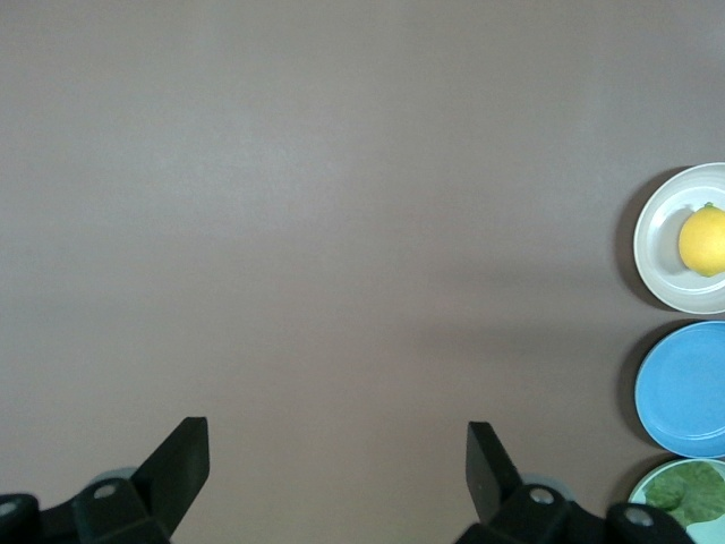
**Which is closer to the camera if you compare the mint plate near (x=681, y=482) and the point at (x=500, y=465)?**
point at (x=500, y=465)

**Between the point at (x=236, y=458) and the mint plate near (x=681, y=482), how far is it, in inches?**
25.2

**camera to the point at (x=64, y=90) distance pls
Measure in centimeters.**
58.7

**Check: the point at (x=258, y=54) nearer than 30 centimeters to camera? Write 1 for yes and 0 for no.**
0

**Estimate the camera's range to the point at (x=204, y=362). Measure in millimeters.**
628

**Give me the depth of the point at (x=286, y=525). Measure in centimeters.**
65.4

